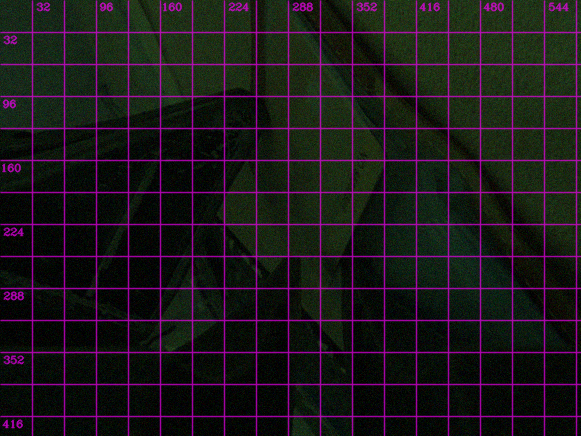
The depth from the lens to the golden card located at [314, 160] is 0.137 m.
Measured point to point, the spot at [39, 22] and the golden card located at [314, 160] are 0.578 m apart.
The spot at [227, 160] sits 0.155 m from the camera.
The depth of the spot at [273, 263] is 0.256 m.
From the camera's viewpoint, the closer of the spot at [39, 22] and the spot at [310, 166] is the spot at [310, 166].
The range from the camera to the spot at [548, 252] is 0.083 m.
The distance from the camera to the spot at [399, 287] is 0.123 m.
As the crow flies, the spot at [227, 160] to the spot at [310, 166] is 0.030 m.
